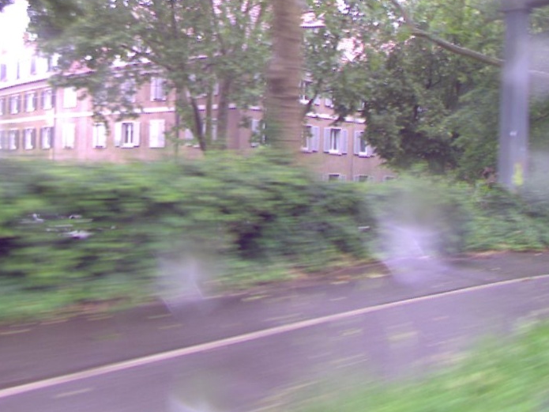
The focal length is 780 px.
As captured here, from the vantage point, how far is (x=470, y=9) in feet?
87.2

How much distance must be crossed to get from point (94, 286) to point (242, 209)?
2.26m

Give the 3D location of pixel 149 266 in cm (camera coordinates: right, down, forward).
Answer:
(-124, 57, 769)

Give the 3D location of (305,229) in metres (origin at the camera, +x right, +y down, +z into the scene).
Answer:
(0.35, 0.27, 9.82)

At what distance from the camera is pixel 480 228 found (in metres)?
12.4

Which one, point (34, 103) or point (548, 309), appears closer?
point (548, 309)

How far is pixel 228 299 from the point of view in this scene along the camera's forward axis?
8027 mm

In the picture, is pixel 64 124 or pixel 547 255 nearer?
pixel 547 255

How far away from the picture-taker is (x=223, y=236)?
1040cm

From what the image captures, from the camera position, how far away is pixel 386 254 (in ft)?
36.3

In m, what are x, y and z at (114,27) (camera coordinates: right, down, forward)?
(-6.60, -7.08, 31.54)

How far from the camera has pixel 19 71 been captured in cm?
6657

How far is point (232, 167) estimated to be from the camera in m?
9.06

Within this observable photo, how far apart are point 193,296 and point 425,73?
119 feet

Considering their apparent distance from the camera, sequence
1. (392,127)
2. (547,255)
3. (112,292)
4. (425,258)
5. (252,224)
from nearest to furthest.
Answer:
(112,292)
(252,224)
(425,258)
(547,255)
(392,127)

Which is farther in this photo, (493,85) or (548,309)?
(493,85)

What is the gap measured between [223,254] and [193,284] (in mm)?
955

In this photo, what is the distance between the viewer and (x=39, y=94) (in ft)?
200

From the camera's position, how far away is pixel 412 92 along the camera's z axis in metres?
34.8

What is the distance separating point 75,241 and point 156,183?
954 mm

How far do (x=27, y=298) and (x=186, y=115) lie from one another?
30853 millimetres

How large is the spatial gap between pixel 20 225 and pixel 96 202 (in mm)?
769

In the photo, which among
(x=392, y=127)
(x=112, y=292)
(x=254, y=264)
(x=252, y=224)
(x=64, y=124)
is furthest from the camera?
(x=64, y=124)
